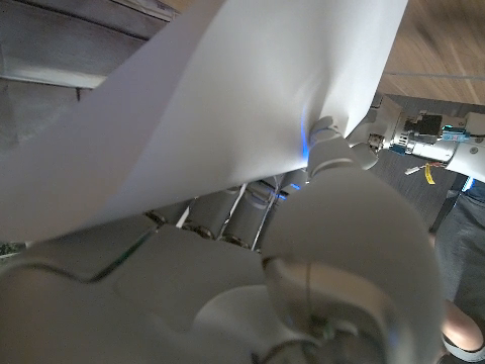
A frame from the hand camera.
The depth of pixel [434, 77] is 44.3 cm.
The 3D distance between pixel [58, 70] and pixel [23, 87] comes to 6.7 cm.
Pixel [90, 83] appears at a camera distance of 54.3 cm.
